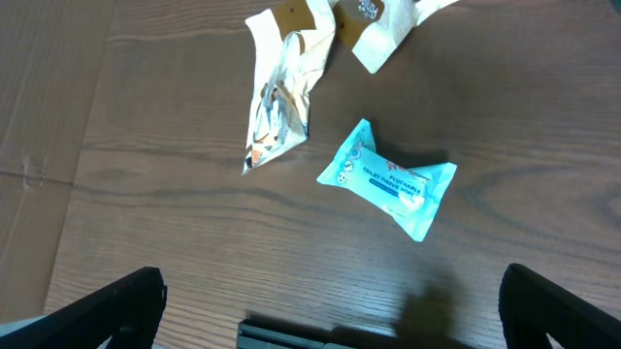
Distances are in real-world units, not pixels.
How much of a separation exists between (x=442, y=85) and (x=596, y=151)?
16.0 cm

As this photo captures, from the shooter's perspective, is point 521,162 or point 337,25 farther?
point 337,25

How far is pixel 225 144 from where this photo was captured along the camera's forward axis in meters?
0.435

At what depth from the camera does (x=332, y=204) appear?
37.5 cm

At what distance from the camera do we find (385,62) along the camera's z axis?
1.264ft

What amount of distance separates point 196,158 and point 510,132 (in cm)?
39.2

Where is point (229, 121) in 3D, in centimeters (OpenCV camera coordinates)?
(-11.7, -7.4, 44.0)

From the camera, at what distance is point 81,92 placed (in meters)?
0.514

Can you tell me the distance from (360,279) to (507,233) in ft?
0.520

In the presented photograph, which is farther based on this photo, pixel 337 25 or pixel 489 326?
pixel 337 25

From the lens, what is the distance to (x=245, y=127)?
430 millimetres

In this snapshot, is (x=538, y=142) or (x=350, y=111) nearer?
(x=538, y=142)

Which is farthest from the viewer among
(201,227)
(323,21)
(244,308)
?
(201,227)

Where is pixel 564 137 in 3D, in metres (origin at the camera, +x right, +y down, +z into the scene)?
(0.253, -0.038, 0.314)

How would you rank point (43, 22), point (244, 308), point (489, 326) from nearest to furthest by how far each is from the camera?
point (489, 326) → point (244, 308) → point (43, 22)

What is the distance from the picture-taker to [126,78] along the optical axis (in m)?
0.519

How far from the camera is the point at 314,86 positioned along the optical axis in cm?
40.9

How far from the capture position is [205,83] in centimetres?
46.5

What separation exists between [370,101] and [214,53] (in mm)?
251

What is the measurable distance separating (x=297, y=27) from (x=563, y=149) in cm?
32.2

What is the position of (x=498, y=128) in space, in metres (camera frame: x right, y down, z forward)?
(0.198, -0.050, 0.334)

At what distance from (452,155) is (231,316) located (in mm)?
324

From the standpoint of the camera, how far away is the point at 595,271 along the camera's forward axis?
28.8cm
